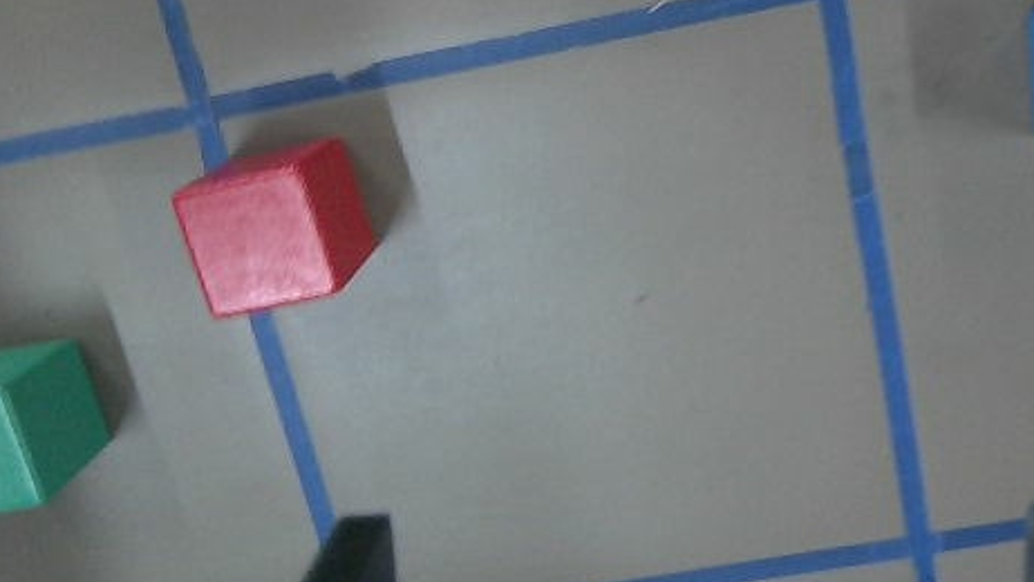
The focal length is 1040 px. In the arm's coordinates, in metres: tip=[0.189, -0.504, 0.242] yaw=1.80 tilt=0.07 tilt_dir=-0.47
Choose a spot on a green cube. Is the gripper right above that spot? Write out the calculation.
Green cube: pixel (3, 426)
Where the gripper would land: (686, 203)
Error right in the image ≈ -0.254 m
Error up in the image ≈ -0.070 m
Image right, in the arm's axes = (cos(yaw), sin(yaw)) = (cos(1.80), sin(1.80)) = (-0.227, 0.974)
Image up, in the arm's axes = (-sin(yaw), cos(yaw)) = (-0.974, -0.227)
Move = error right · image right + error up · image up = -0.254 · (-0.227, 0.974) + (-0.070) · (-0.974, -0.227) = (0.126, -0.232) m
New position = tip + move = (0.189, -0.504) + (0.126, -0.232) = (0.315, -0.736) m
Length of the move = √(0.126² + (-0.232)²) = 0.264 m
Lined up (within 0.02 m)? 0.264 ≥ 0.02, so no
